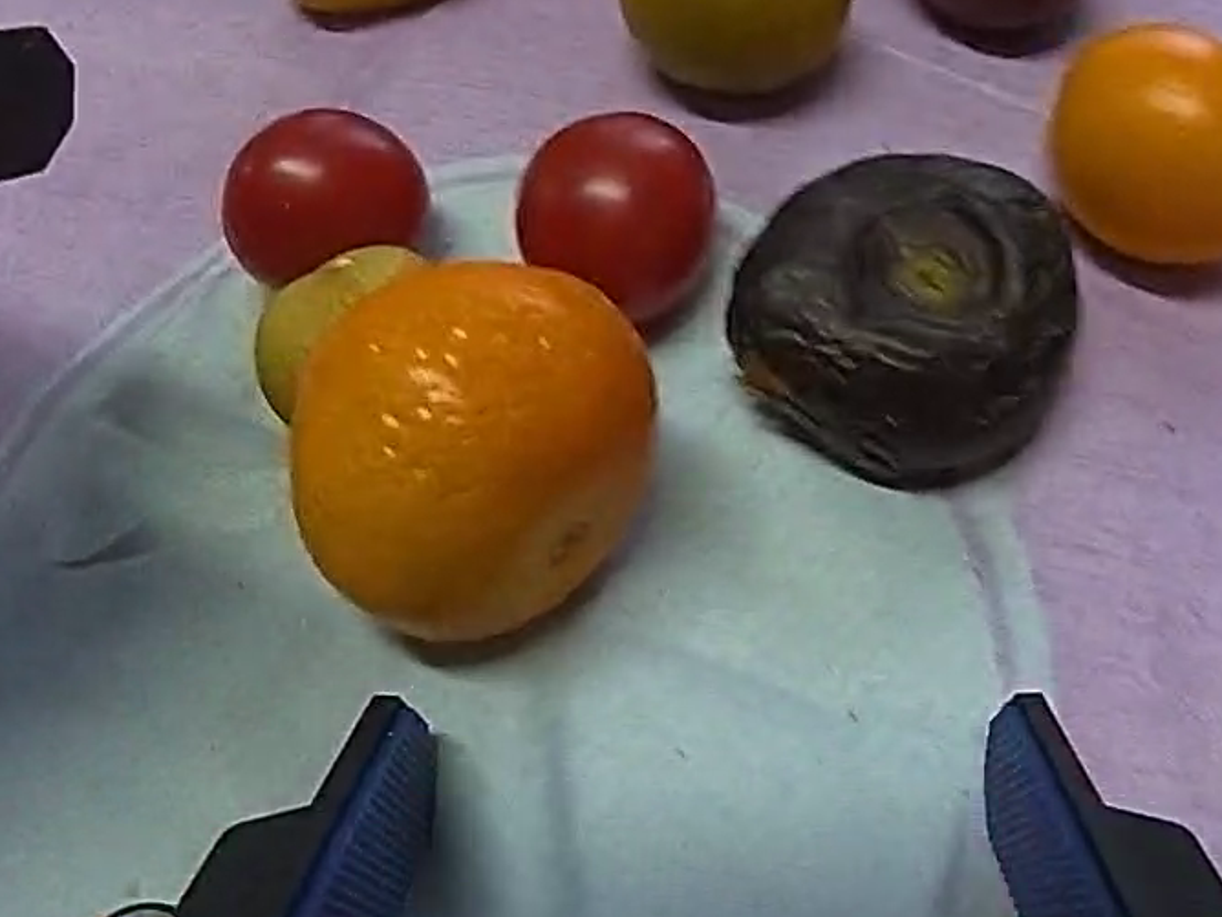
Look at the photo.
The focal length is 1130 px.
Question: Using only one horizontal arrow key, which one, right or left, walks a crosshair from the big mandarin at <471, 449> onto the dark wrinkled fruit at <900, 321>?
Answer: Right.

Question: Bucketing x into two bins where bin 0 is the left half, which does the dark wrinkled fruit at <900, 321> fall in, column 0 or column 1?
Answer: Column 1.

